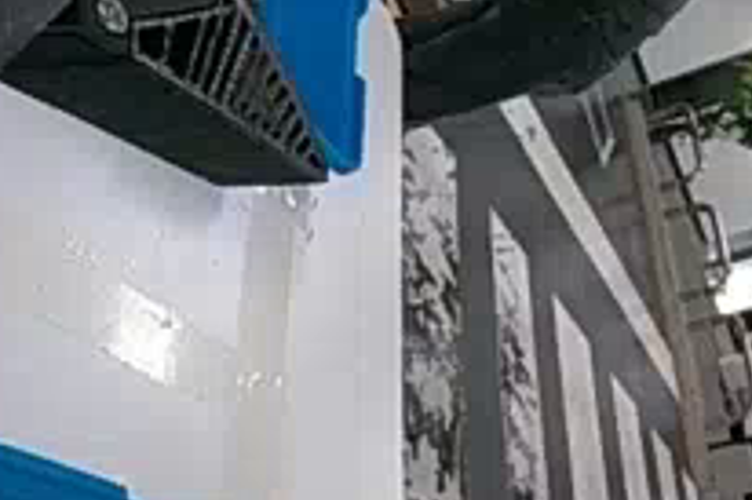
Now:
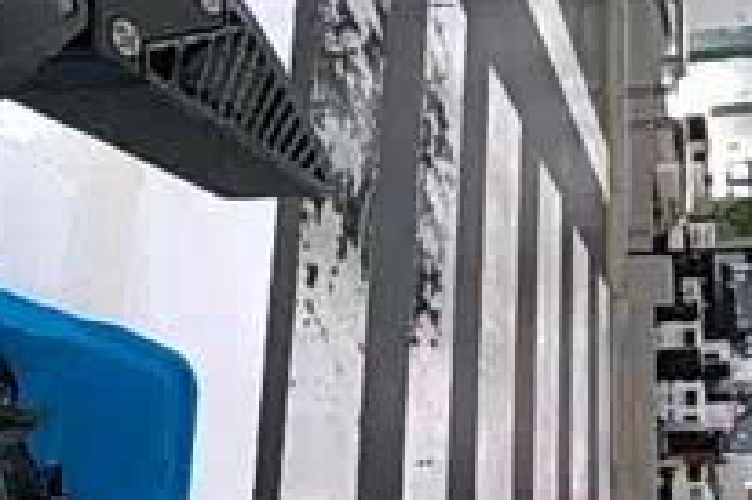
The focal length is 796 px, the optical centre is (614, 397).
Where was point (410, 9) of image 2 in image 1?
[477, 258]
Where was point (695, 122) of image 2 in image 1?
[747, 315]
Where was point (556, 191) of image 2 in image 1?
[630, 398]
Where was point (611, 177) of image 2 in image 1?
[678, 377]
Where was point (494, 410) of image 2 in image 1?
out of view
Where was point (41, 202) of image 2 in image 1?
[198, 437]
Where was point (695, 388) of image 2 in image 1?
out of view
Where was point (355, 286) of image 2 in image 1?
out of view
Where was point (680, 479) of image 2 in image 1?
out of view
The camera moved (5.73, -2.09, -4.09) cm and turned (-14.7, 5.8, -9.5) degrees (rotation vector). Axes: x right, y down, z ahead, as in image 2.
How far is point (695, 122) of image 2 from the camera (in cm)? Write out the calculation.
Same point in image 1: (747, 315)
Lens distortion: small
Without the rotation = (747, 315) rotated by (14.7, -5.8, 9.5) degrees = (700, 120)
Shift in x = 700 - 695 = 5 px, too small to triangulate
Estimated depth ~ 964.3 cm
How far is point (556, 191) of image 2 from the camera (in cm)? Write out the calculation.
Same point in image 1: (630, 398)
Lens distortion: small
Without the rotation = (630, 398) rotated by (14.7, -5.8, 9.5) degrees = (565, 186)
Shift in x = 565 - 556 = 9 px, too small to triangulate
Estimated depth ~ 520.9 cm
